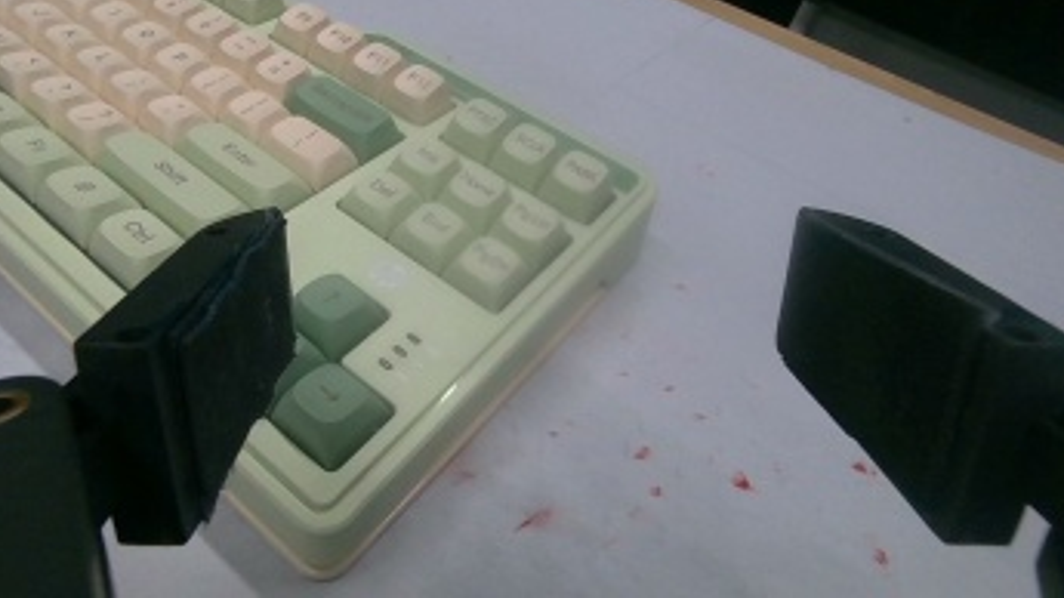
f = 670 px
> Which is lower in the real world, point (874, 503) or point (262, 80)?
point (874, 503)
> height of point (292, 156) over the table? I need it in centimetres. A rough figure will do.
about 3 centimeters
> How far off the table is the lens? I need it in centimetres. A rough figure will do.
about 15 centimeters
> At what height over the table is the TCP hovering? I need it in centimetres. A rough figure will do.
about 8 centimeters
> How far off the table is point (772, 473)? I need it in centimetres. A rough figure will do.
about 0 centimeters
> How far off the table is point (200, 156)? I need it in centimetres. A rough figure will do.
about 3 centimeters
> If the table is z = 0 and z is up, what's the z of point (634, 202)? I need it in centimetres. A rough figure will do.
about 3 centimeters
